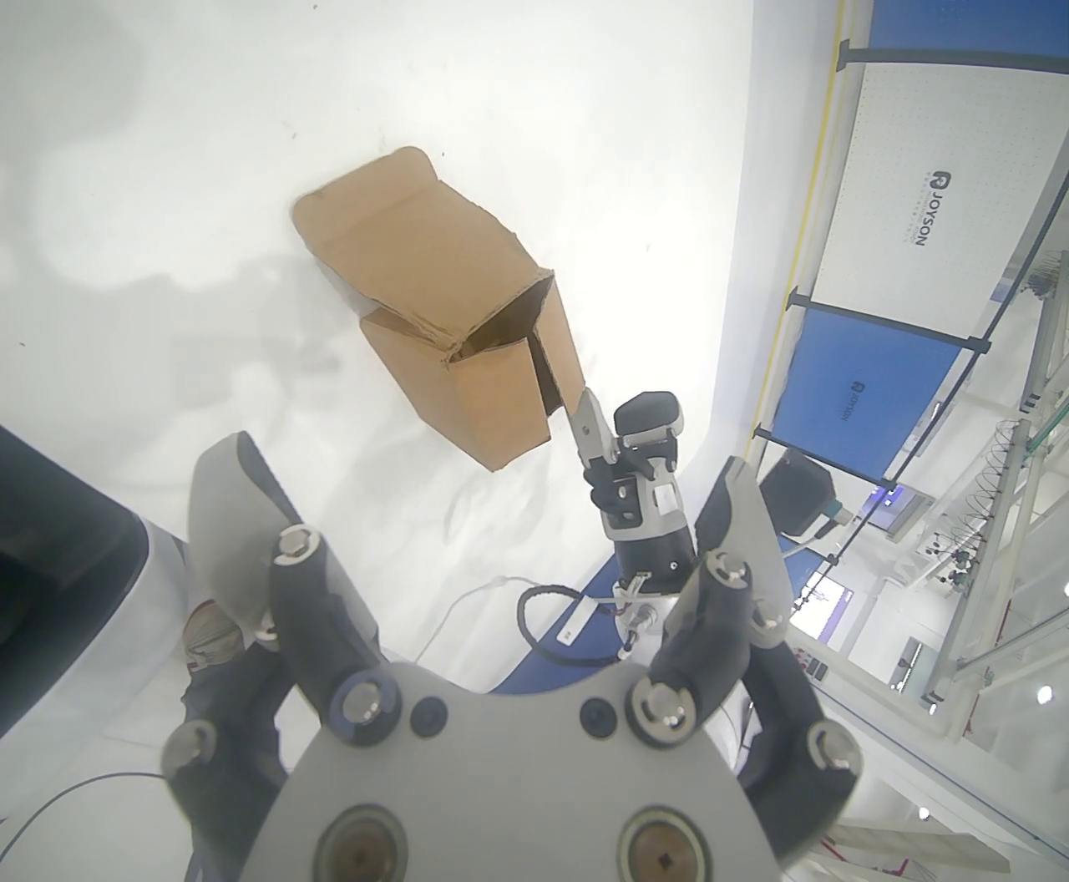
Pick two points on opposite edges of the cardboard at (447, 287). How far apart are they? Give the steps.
Physical size ≈ 16.4 cm
Endpoints: (366, 166), (548, 439)
Size in the image = √((548 − 366)² + (439 − 166)²) = 328 px
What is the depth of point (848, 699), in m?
4.428
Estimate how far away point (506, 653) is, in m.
0.565
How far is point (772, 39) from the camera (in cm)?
142.9
